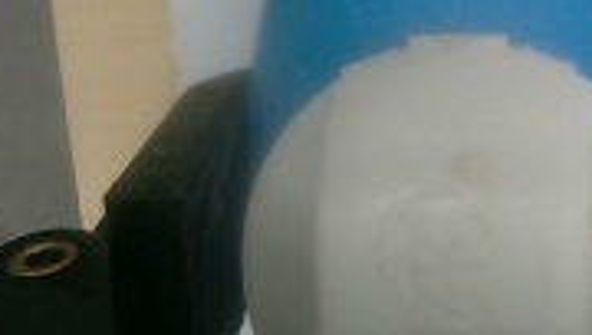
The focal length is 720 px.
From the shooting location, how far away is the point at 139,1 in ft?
1.442

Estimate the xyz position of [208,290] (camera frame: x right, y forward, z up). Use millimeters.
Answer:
(-9, 80, -13)

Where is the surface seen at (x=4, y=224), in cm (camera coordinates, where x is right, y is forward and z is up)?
(-47.5, 126.3, -9.1)

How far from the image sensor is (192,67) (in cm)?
42.3

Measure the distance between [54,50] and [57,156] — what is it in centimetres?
17.1

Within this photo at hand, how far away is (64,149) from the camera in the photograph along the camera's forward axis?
1217 millimetres

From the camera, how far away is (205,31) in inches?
16.45

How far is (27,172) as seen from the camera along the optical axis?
1.240 metres

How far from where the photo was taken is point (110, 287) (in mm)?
72

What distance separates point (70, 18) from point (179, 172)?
41.0 centimetres

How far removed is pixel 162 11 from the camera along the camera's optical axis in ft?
1.428

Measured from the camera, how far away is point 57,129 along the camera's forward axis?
47.88 inches

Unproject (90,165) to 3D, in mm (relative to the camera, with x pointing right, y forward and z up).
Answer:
(-125, 462, 2)

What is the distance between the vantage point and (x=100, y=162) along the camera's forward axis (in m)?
0.460
